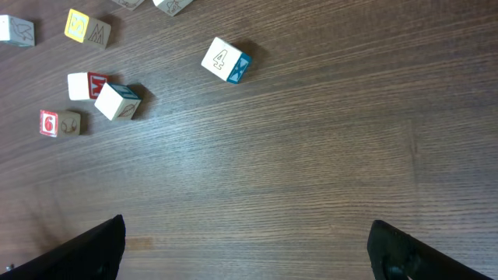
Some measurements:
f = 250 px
> If this photo were flipped vertically, top to bottom, would the block @ (226,61) be on the left or right side of the cube @ (16,27)?
[A] left
[B] right
B
> If a divider is placed between the cube @ (16,27) and the block @ (226,61), on which side of it in the image does the block @ (226,61) end up, left or right?
[A] right
[B] left
A
